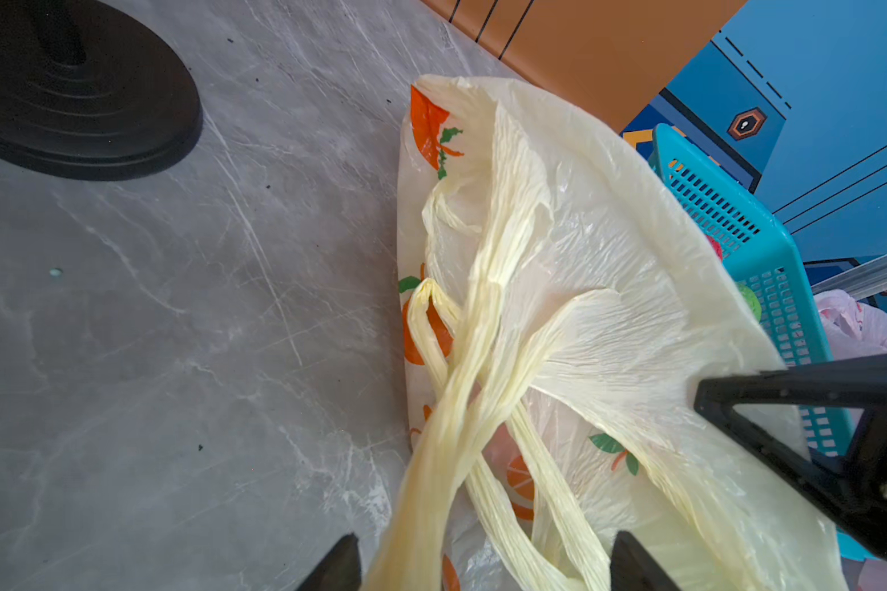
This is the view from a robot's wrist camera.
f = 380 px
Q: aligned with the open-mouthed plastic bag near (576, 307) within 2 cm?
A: No
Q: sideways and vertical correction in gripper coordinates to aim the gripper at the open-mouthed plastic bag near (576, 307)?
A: 3.8 cm right, 2.1 cm up
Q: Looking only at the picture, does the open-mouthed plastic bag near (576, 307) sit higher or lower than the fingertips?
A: Higher
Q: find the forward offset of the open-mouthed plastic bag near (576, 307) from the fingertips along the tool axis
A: 9.8 cm
